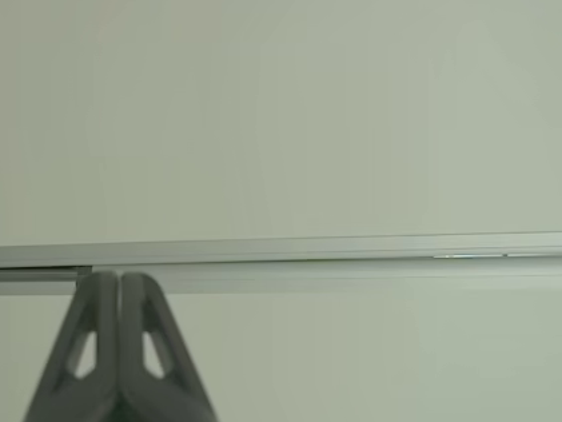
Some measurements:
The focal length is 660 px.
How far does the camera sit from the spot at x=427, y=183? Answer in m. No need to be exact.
0.76 m
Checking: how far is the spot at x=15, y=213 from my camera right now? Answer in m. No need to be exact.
0.68 m
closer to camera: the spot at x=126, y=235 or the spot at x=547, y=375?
the spot at x=126, y=235
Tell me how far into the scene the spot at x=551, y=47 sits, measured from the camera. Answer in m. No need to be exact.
0.73 m
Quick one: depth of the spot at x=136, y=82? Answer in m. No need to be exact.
0.66 m
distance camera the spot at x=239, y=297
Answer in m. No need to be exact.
0.77 m
